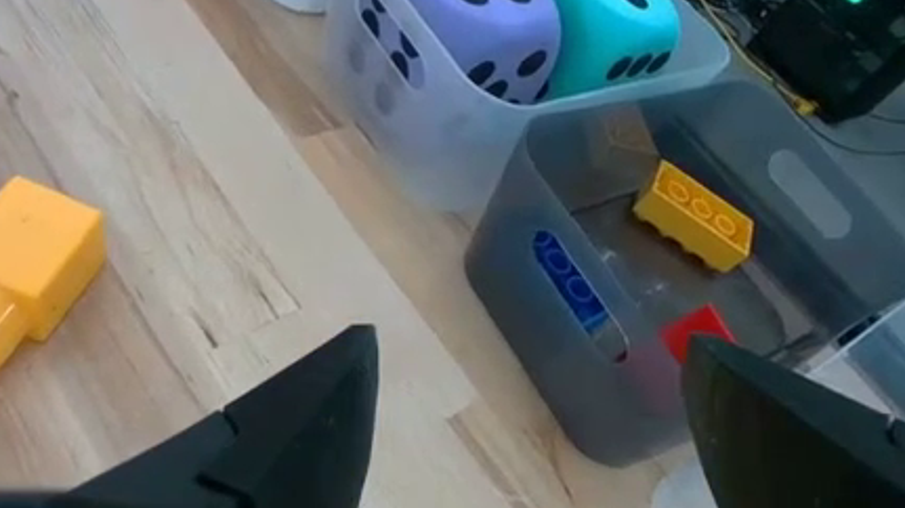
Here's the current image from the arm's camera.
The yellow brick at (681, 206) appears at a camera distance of 38cm.
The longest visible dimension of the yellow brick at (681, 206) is 7cm.
